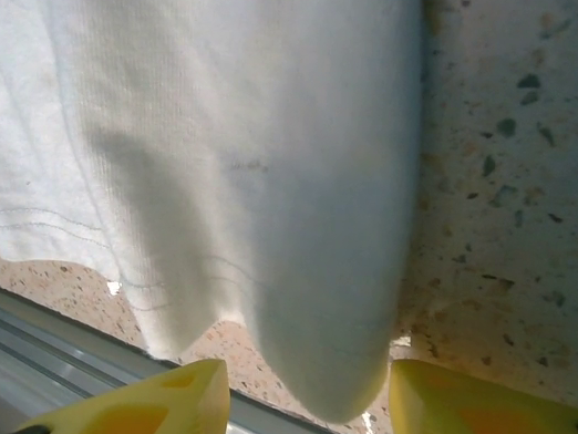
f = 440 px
Is pixel (398, 326) less than 4 cm out from the lens?
Answer:
nope
Quick one: depth of pixel (318, 360)? A rough figure will do.
Answer:
~9 cm
Pixel (4, 306) or pixel (82, 75), which one's closer?
Answer:
pixel (82, 75)
Depth estimate for pixel (274, 237), please. A rough figure will do.
Answer:
~9 cm
What is the depth value of pixel (101, 42)? A rough figure will do.
Answer:
~8 cm
From the camera, how far is pixel (117, 57)? A rough figure will do.
Answer:
~9 cm
